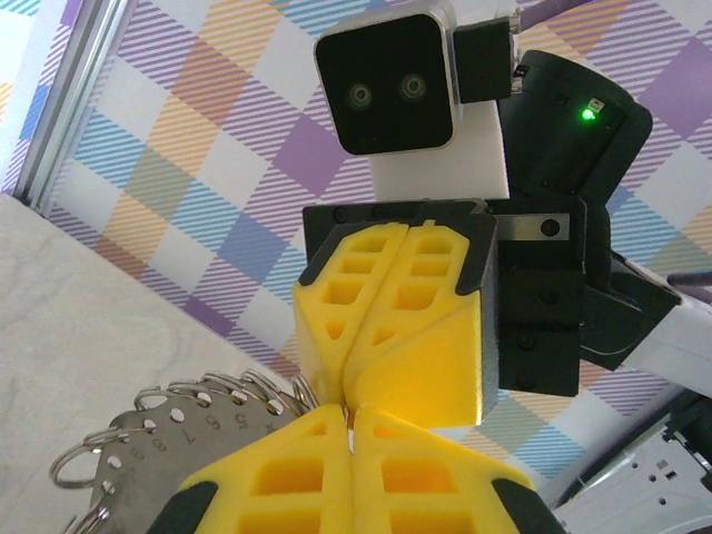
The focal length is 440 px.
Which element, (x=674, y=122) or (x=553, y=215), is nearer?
(x=553, y=215)

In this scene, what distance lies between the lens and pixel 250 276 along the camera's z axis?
71.1 centimetres

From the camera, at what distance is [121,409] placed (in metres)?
0.47

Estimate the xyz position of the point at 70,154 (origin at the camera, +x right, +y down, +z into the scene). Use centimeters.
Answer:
(-43.6, -17.9, 67.6)

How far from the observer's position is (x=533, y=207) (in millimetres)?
153

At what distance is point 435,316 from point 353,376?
0.02 metres

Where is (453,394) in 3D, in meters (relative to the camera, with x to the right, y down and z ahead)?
(0.024, 0.029, 0.101)

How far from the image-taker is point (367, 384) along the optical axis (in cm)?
9.1

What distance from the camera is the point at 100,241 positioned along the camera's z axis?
0.72m

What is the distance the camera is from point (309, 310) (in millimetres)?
110

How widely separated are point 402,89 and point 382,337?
0.08 meters

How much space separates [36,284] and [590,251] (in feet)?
1.98

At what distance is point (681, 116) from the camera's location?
559 millimetres

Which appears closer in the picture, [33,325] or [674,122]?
[33,325]

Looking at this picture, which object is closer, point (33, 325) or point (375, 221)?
point (375, 221)

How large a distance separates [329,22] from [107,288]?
0.47m

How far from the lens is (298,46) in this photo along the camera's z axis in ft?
1.92
